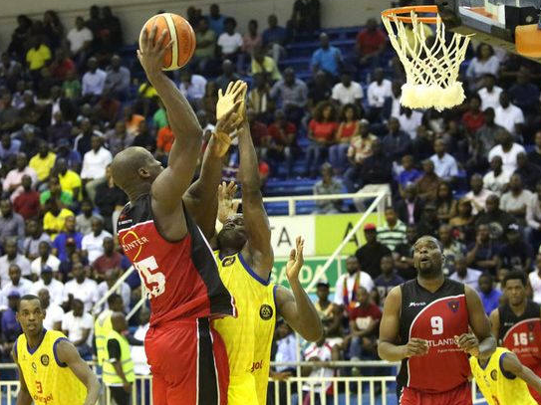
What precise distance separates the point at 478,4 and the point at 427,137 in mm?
8941

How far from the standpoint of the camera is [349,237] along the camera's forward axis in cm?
1427

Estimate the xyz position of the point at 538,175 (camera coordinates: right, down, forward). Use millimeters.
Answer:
(3815, -383, 14363)

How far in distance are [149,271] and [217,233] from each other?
127 cm

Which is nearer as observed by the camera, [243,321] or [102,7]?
[243,321]

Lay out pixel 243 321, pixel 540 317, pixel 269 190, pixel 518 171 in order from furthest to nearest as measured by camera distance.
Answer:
pixel 269 190
pixel 518 171
pixel 540 317
pixel 243 321

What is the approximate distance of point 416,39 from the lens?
9.06 m

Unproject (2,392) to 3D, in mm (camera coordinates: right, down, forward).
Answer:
(-3482, 2473, 13089)

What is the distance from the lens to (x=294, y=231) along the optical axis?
49.0 ft

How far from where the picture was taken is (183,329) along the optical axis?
5.31 metres

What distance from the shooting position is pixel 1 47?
23.6 m

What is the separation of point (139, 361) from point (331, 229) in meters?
3.74

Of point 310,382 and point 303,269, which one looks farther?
point 303,269

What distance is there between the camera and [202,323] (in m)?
5.35

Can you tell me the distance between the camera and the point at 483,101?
1601 cm

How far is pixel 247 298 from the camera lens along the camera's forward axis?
6308mm

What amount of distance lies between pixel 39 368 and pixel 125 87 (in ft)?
41.2

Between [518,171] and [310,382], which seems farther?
[518,171]

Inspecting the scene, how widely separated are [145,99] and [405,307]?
12.7 m

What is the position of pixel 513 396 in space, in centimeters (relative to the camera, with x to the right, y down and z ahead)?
(203, 163, 844)

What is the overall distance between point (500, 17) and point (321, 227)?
827cm

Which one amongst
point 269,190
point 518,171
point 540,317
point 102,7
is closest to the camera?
point 540,317

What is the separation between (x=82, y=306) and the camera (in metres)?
14.1
